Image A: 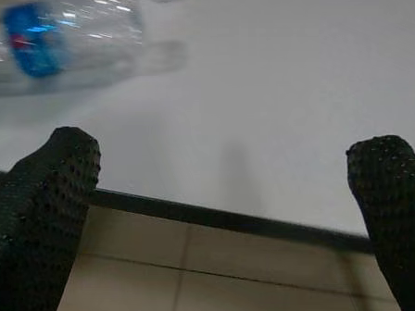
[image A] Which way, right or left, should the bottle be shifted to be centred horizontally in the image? right
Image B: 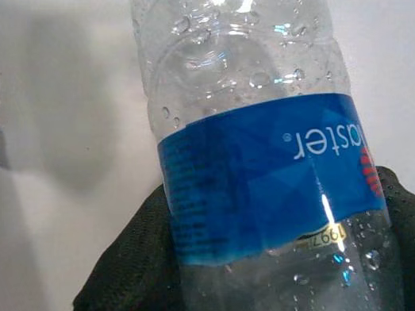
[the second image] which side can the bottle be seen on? right
